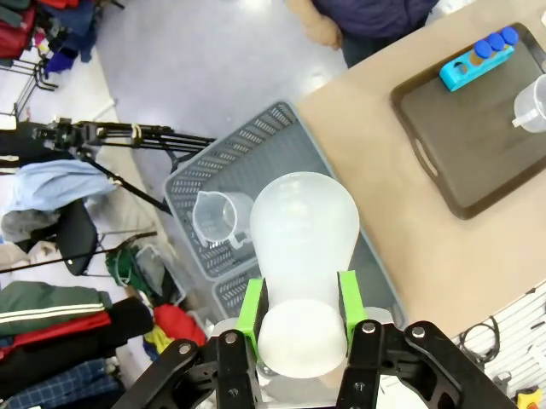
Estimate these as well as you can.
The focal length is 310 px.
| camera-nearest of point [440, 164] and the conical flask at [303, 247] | conical flask at [303, 247] |
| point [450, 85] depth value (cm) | 48.4 |
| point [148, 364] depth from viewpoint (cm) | 204.0 |
